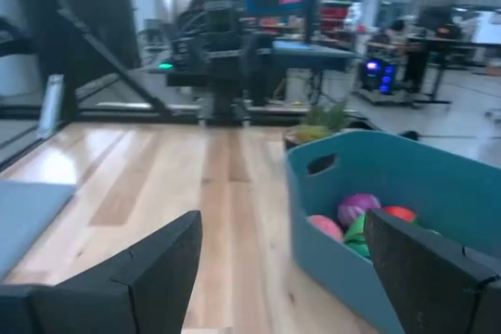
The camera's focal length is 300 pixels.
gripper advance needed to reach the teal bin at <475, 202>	20 cm
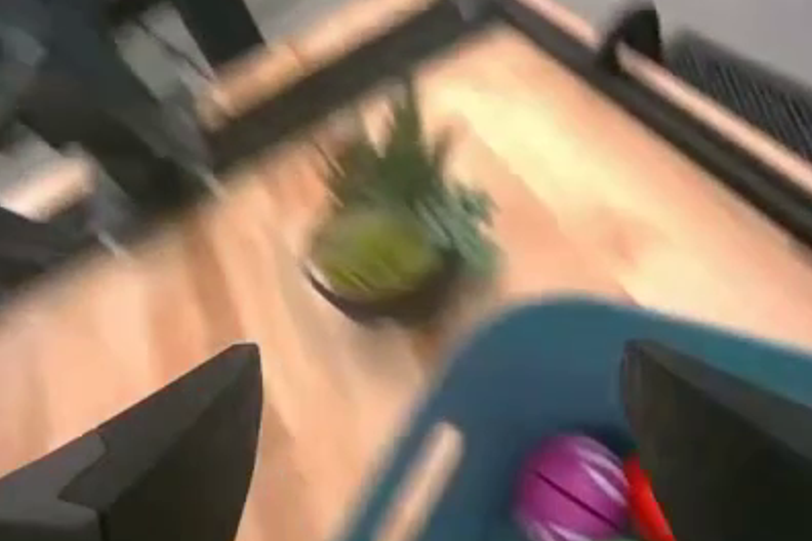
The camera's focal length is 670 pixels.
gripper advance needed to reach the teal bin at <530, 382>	16 cm
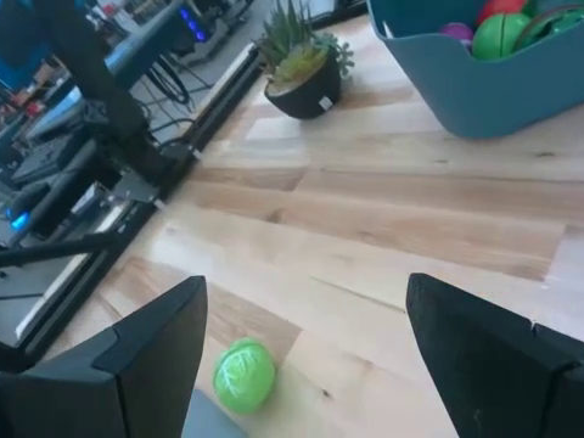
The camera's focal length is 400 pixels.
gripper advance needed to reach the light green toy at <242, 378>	13 cm
